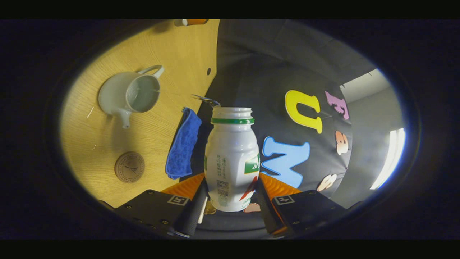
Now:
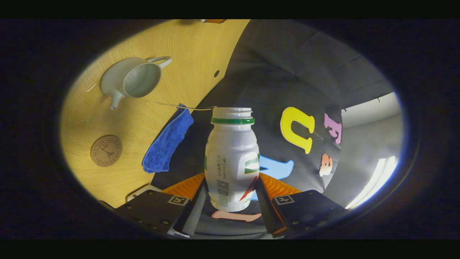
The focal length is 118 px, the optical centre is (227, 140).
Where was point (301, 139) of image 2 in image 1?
[310, 119]
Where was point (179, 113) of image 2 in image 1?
[186, 117]
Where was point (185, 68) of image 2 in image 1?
[180, 73]
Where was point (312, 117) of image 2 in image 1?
[314, 97]
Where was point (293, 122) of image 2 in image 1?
[298, 104]
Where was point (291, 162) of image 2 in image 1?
[307, 144]
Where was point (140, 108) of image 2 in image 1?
[148, 120]
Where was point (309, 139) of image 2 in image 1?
[318, 118]
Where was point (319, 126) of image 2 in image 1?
[323, 104]
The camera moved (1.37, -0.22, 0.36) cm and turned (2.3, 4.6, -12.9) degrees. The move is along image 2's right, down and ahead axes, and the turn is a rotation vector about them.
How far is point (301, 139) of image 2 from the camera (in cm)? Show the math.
Match in image 1: (310, 119)
Lens distortion: too large to triangulate
Depth ≈ 57.2 cm
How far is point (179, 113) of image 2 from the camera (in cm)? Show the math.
Match in image 1: (186, 117)
Lens distortion: too large to triangulate
Depth ≈ 33.4 cm
